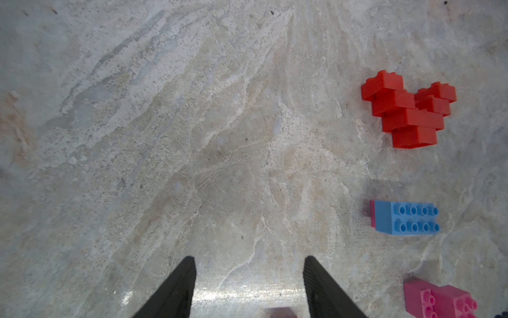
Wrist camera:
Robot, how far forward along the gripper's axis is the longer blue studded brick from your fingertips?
78 millimetres
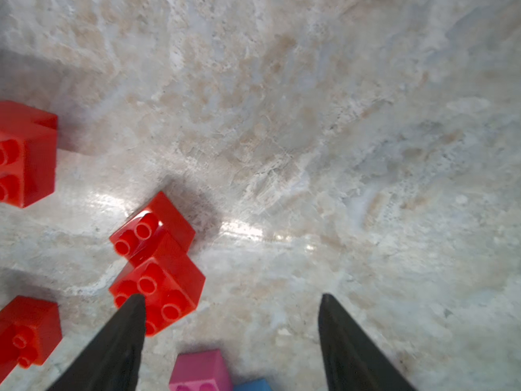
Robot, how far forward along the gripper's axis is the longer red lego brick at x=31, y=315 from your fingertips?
51 millimetres
